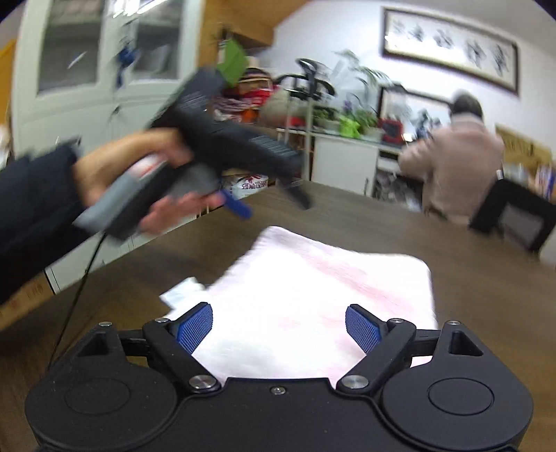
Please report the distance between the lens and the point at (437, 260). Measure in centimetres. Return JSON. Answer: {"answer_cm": 36.8}
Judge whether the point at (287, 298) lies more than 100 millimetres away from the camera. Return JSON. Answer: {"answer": true}
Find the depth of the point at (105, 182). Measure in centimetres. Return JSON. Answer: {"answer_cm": 17.9}
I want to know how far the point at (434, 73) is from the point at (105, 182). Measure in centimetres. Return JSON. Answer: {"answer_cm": 215.2}
